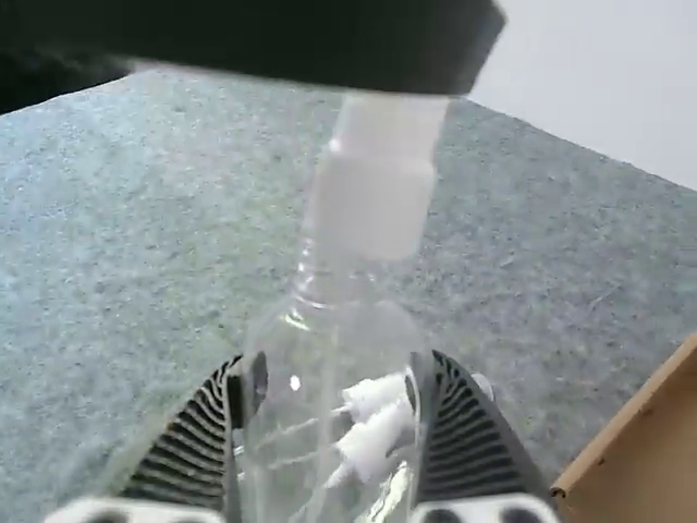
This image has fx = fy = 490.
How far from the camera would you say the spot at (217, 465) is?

87 millimeters

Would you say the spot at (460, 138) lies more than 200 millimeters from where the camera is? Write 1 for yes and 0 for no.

1

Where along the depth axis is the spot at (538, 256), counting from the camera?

320 millimeters

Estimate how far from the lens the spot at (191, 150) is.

393 millimeters

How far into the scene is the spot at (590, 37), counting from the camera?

375 millimeters

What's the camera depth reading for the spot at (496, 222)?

340 millimeters

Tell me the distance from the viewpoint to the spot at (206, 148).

395 millimeters

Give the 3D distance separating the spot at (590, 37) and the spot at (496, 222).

169 millimeters

